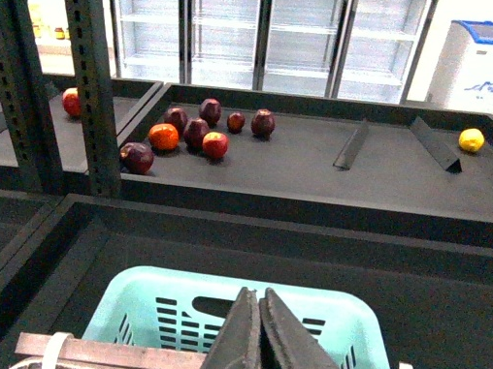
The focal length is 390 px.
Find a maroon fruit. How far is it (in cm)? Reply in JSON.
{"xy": [209, 107], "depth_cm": 125.6}
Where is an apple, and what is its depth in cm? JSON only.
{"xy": [215, 143], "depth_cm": 107.6}
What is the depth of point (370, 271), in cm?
73.0
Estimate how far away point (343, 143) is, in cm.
123.2
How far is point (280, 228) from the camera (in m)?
0.721
